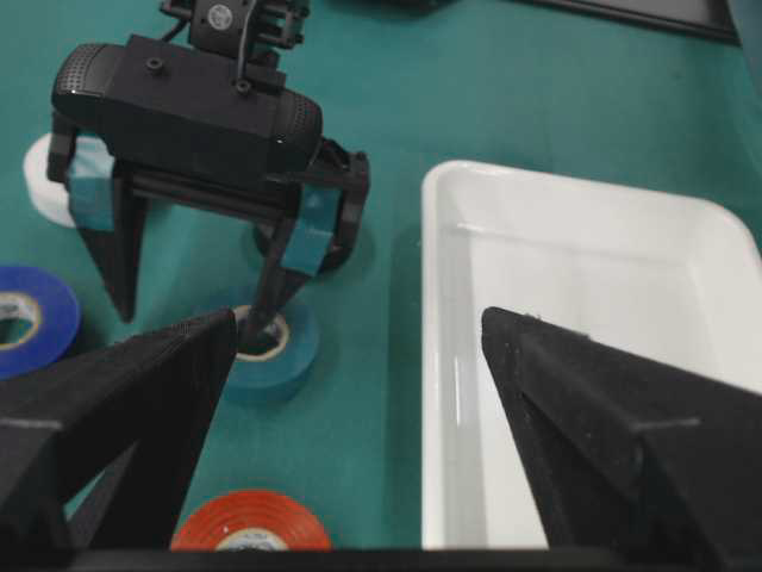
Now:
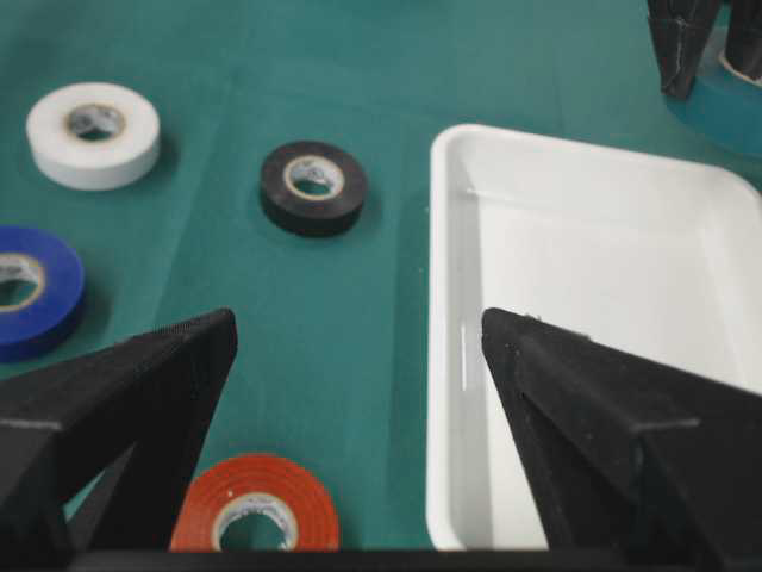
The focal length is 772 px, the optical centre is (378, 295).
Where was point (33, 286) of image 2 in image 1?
[30, 324]
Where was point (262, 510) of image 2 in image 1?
[258, 546]
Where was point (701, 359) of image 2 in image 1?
hidden
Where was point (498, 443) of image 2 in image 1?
[493, 476]
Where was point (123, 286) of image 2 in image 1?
[118, 323]
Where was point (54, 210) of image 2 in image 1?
[50, 249]
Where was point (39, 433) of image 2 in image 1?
on the gripper
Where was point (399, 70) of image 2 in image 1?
[390, 109]
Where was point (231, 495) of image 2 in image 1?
[227, 531]
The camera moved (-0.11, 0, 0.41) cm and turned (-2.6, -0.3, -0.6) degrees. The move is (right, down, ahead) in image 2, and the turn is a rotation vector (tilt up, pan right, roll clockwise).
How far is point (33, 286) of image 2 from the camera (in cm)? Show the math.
Same point in image 1: (30, 324)
Lens distortion: small
With the camera's turn undone = (30, 324) rotated by (2.6, 0.3, 0.6) degrees = (35, 285)
Parallax in x = 35 - 33 = 2 px, too small to triangulate
Depth by eye ≈ 40.1 cm
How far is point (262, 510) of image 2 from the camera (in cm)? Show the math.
Same point in image 1: (258, 546)
Lens distortion: small
With the camera's turn undone = (258, 546) rotated by (2.6, 0.3, 0.6) degrees = (261, 506)
Parallax in y = 506 - 510 = -4 px, too small to triangulate
Depth by eye ≈ 34.8 cm
